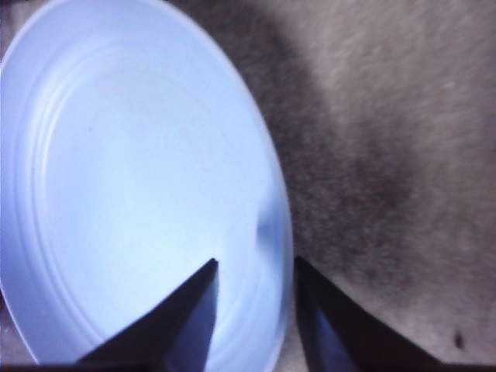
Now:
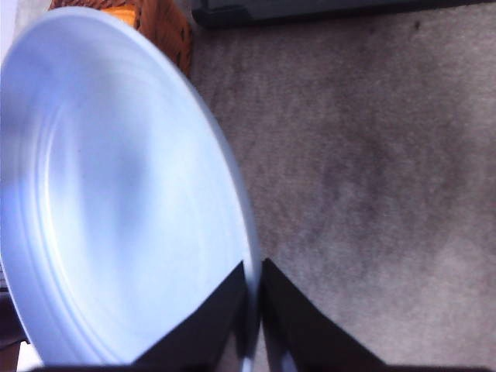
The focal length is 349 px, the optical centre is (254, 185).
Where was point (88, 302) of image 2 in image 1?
out of view
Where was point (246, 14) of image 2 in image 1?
out of view
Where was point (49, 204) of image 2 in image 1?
out of view
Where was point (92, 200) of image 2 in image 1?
out of view
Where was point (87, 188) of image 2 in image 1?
out of view
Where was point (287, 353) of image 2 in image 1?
on the gripper
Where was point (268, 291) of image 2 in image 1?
on the gripper
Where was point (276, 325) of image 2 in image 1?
on the gripper
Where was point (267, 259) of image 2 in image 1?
on the gripper
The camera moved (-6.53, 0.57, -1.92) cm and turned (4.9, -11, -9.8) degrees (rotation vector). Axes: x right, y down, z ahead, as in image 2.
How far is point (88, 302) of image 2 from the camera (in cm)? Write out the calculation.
In image 1: out of view, so can't triangulate
Estimated depth ≈ 20.2 cm
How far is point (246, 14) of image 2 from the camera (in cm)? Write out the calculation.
In image 1: out of view, so can't triangulate
Estimated depth ≈ 25.0 cm
